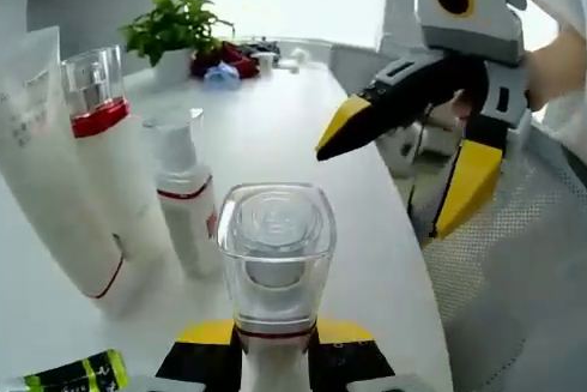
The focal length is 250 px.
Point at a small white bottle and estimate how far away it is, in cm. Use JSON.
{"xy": [185, 179], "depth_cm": 12.6}
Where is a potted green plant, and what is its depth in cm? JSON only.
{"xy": [176, 29], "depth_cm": 60.3}
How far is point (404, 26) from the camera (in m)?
1.454
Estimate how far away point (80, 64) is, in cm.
9.6
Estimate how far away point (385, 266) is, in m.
0.198
